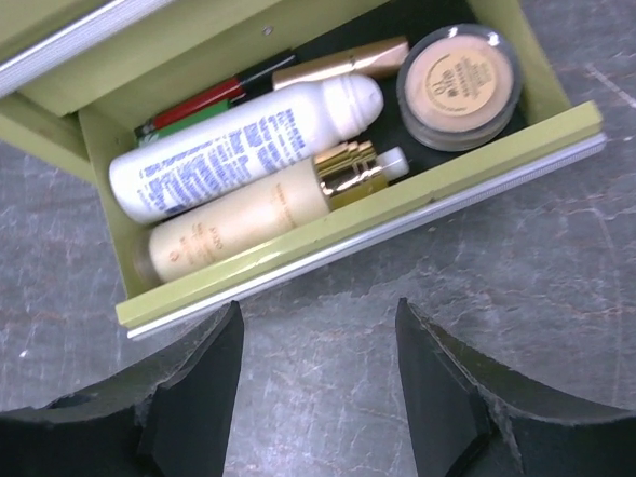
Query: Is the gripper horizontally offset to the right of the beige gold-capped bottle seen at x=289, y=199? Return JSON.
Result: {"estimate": true}
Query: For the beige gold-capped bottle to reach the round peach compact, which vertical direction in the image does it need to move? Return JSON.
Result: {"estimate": "up"}
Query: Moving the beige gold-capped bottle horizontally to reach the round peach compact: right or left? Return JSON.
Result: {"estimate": "right"}
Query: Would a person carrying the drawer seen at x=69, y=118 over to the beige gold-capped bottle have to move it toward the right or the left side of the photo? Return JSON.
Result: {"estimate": "right"}
